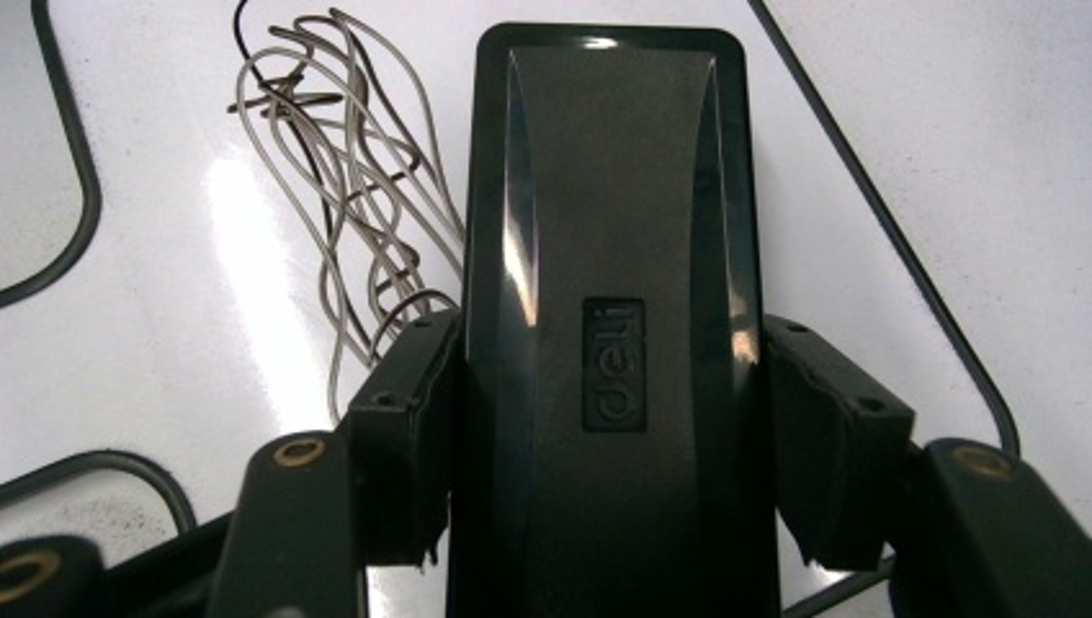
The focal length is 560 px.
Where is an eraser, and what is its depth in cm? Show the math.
Position in the image: (606, 320)
Edge pixels: (467, 319), (761, 319)
Span in the image = 761 − 467 = 294 px
Real span ≈ 4.2 cm
Distance from the camera = focal length × real span ÷ span in the image = 560 × 4.2 ÷ 294 = 8.0 cm
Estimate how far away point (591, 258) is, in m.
0.081
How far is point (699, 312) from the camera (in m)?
0.079
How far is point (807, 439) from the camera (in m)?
0.068
